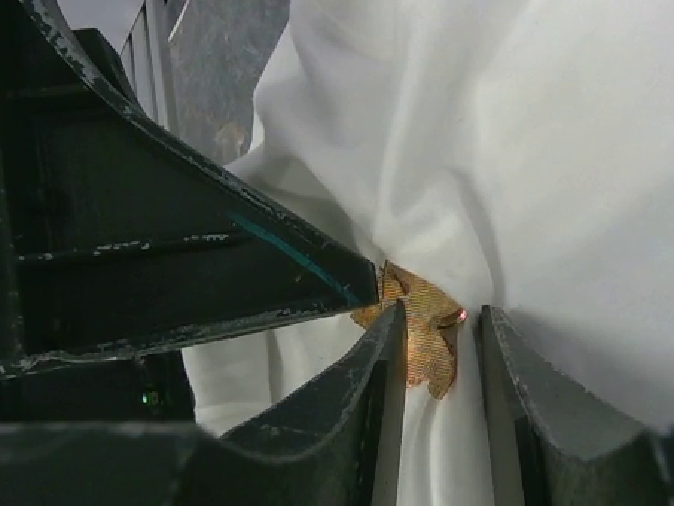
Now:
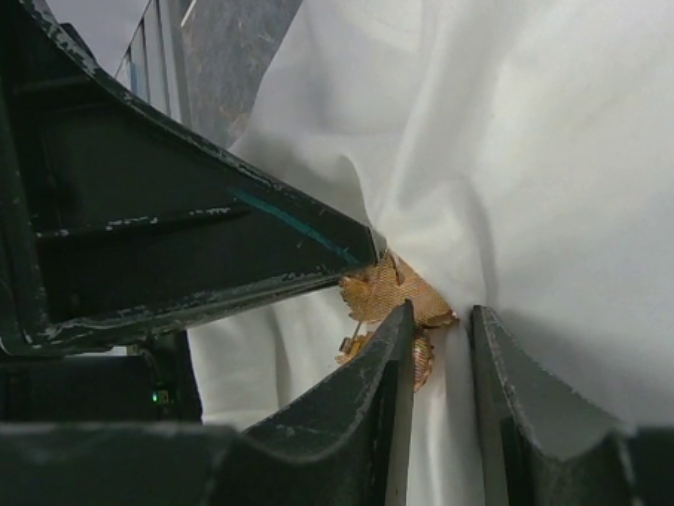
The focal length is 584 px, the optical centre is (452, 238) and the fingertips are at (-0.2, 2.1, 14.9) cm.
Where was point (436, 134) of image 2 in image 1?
[414, 137]
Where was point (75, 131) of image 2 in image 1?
[69, 145]
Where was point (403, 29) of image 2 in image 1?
[381, 39]
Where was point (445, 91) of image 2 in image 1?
[421, 96]
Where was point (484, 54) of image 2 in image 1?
[458, 61]
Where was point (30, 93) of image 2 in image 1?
[25, 99]
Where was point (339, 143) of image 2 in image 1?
[328, 154]
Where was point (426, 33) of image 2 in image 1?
[401, 43]
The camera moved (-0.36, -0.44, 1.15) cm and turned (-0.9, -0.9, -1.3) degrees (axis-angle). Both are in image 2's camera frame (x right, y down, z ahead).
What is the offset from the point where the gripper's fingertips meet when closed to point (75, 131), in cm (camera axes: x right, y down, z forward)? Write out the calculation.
In image 1: (69, 145)
Lens distortion: small
Corrected for the turn = (69, 145) rotated by (0.9, 0.9, 1.3) degrees = (83, 128)
Parallax in x = 83 − 75 = 8 px, too small to triangulate
Estimated depth ≈ 14.3 cm
Right of the camera ≈ -9.4 cm
Down from the camera ≈ -2.6 cm
Offset = (right, down, depth) − fingertips = (-9.4, -2.6, 14.3) − (-0.2, 2.1, 14.9) = (-9.2, -4.7, -0.6) cm
If I closed now, would that point be between the fingertips? no
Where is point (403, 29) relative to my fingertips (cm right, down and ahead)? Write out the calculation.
In image 1: (381, 39)
Lens distortion: small
Corrected for the turn = (381, 39) rotated by (0.9, 0.9, 1.3) degrees = (395, 28)
Parallax in x = 395 − 403 = -8 px, too small to triangulate
Estimated depth ≈ 18.0 cm
Right of the camera = (x − centre x) × depth / focal length = (403 − 452) × 18.0 / 584 = -1.5 cm
Down from the camera = (y − centre y) × depth / focal length = (29 − 238) × 18.0 / 584 = -6.4 cm
Offset = (right, down, depth) − fingertips = (-1.5, -6.4, 18.0) − (-0.2, 2.1, 14.9) = (-1.3, -8.5, 3.1) cm
If I closed now, would that point be between the fingertips? no
